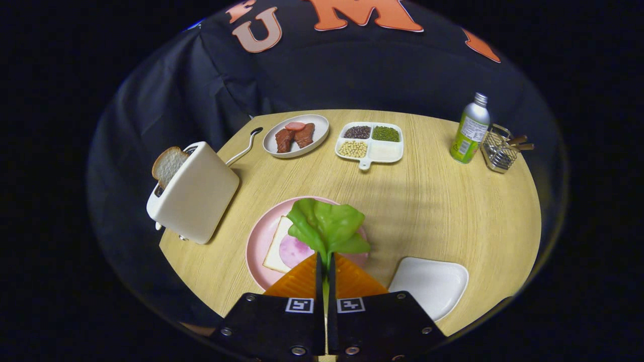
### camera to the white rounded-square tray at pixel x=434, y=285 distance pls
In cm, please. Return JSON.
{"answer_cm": 16.6}

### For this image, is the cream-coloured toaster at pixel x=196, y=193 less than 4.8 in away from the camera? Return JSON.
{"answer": false}

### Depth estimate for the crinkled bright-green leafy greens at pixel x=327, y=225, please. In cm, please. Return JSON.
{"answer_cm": 15.9}

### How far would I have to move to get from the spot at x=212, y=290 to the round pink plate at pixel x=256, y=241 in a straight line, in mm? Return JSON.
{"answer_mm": 198}

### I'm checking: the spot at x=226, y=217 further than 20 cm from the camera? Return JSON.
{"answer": true}

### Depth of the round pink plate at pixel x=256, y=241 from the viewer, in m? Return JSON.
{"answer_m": 0.261}

